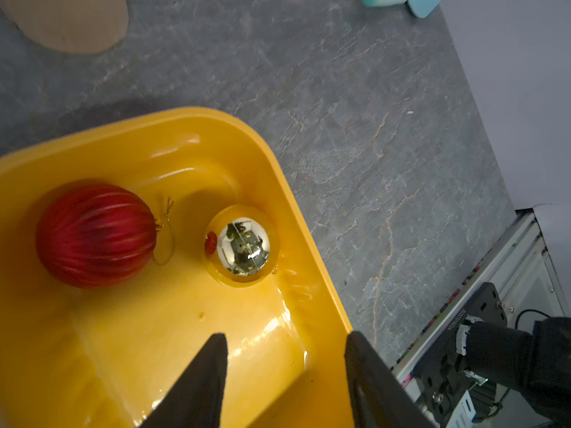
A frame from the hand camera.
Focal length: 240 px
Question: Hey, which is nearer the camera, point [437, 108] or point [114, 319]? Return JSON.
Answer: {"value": "point [114, 319]"}

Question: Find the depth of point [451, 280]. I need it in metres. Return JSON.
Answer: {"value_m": 0.332}

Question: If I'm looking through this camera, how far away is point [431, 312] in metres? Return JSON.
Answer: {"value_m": 0.307}

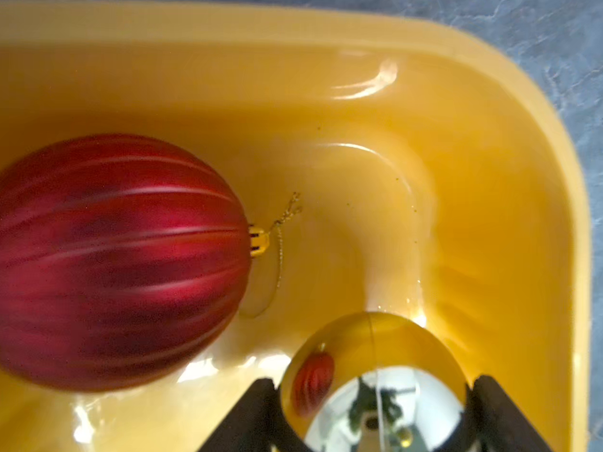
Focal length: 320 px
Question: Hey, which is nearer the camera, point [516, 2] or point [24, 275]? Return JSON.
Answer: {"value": "point [24, 275]"}

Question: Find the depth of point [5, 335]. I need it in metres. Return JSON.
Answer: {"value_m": 0.078}

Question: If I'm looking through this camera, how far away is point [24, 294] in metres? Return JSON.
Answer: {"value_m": 0.076}

